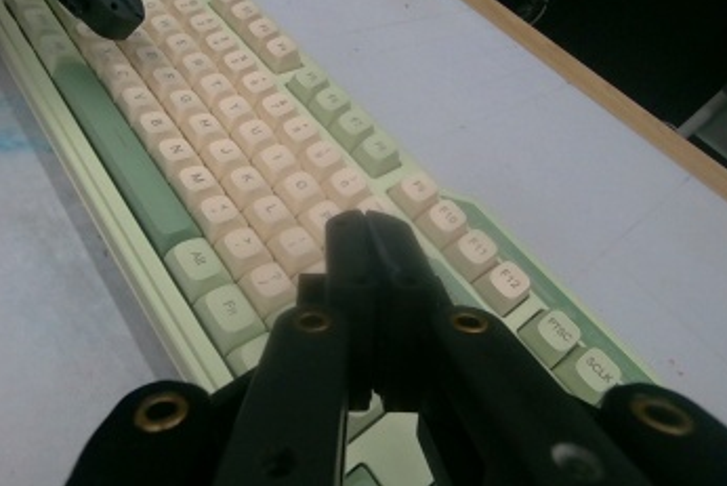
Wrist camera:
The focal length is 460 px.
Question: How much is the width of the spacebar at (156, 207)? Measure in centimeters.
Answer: 1.7 centimeters.

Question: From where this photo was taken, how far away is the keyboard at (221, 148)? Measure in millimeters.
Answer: 205 millimeters.

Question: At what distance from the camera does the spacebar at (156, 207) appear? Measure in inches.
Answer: 7.1 inches.

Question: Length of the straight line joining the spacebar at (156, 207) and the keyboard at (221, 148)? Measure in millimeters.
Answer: 43 millimeters.

